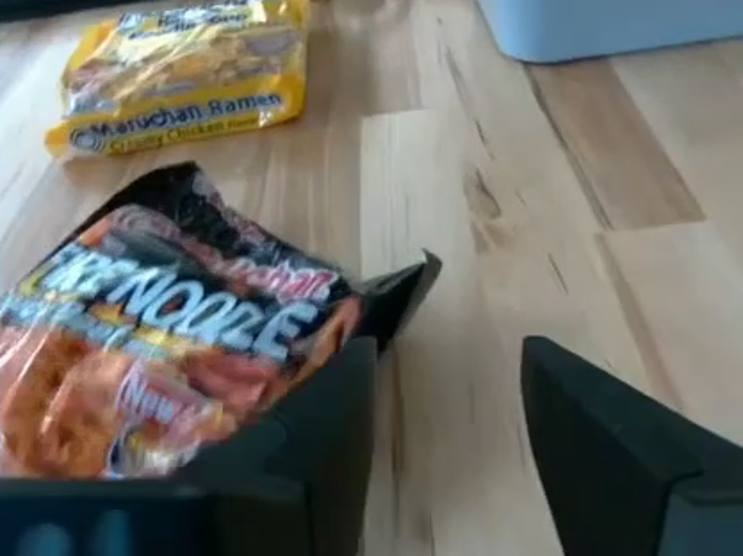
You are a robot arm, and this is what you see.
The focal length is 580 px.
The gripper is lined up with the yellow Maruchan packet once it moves 12.1 cm left and 4.7 cm up.
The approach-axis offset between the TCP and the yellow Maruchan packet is 20.1 cm.
